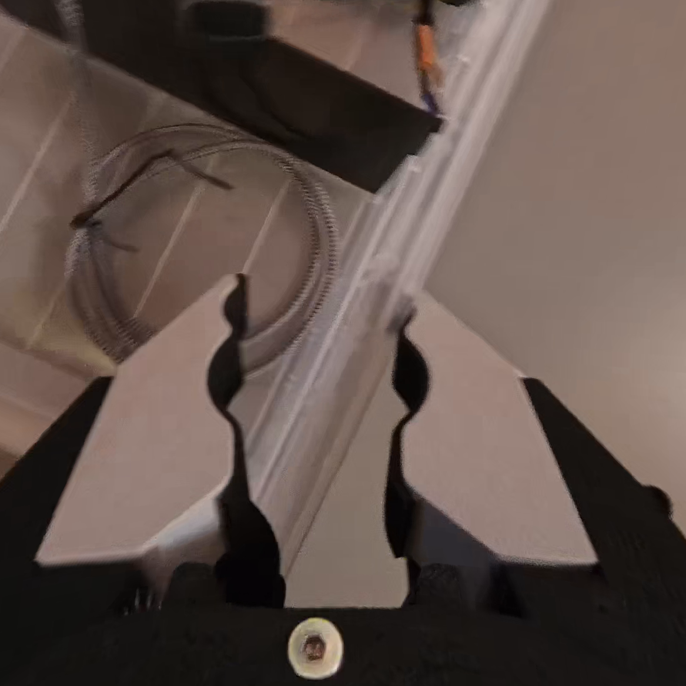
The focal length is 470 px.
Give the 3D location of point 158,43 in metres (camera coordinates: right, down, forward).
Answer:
(-0.061, -0.098, 0.145)

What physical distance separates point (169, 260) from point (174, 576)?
6.71 inches

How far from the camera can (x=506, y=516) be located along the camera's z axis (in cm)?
7.0

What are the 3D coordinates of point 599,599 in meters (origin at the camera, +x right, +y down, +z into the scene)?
(0.031, 0.031, 0.062)

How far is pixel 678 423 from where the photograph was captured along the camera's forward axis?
234 millimetres

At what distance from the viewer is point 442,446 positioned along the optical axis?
0.264 ft

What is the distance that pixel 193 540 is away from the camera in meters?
0.069

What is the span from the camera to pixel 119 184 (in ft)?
0.667

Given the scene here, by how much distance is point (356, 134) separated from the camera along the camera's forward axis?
0.159 m

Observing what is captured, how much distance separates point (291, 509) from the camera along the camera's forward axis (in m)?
0.211

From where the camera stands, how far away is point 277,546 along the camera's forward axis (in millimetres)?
208

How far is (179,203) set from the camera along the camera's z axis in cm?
20.7

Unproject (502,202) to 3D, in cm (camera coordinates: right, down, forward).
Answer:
(7.4, -6.8, 22.6)

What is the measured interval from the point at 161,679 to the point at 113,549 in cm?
2.1
